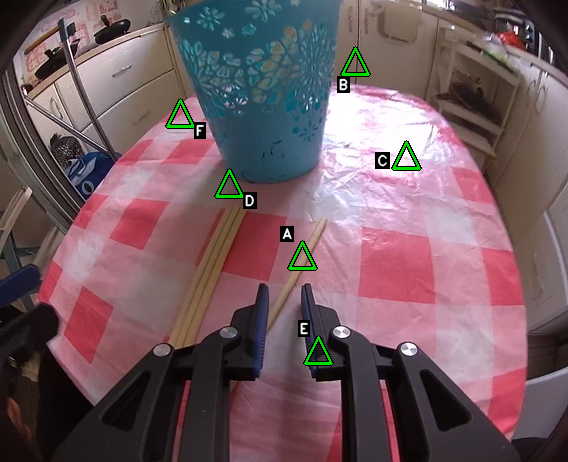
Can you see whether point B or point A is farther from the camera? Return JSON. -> {"value": "point B"}
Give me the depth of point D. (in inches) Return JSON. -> {"value_in": 7.7}
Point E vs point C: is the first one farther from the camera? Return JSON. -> {"value": false}
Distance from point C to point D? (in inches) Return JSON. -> {"value_in": 7.6}
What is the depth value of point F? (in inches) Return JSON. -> {"value_in": 12.2}
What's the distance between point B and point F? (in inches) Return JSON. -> {"value_in": 36.7}
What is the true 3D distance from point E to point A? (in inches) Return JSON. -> {"value_in": 3.1}
